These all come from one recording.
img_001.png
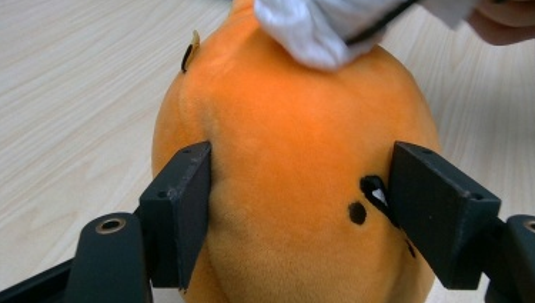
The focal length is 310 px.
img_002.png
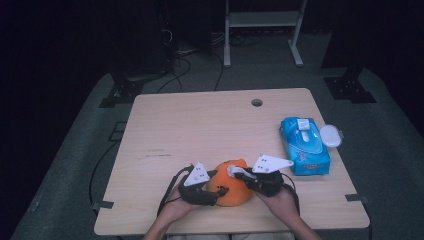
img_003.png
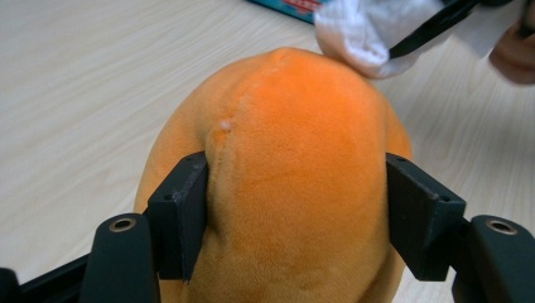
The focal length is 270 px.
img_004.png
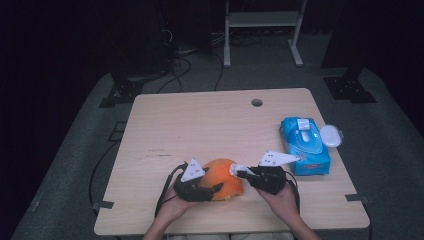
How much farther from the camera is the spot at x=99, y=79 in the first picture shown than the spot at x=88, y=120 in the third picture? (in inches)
1.3 in
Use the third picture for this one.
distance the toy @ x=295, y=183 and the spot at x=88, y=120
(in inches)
about 8.3 in
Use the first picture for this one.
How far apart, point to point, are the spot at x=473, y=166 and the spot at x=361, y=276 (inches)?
about 6.3 in
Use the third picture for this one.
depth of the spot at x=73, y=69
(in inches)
about 10.2 in
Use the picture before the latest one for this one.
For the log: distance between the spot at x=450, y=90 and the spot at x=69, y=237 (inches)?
about 13.0 in
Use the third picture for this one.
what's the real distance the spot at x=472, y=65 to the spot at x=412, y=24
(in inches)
about 10.4 in
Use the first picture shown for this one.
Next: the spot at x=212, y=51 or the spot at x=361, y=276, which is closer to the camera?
the spot at x=361, y=276
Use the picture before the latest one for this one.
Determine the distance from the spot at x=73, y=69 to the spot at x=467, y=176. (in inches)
about 13.8 in
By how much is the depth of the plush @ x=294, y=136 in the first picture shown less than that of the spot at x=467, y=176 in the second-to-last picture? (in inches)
4.6 in
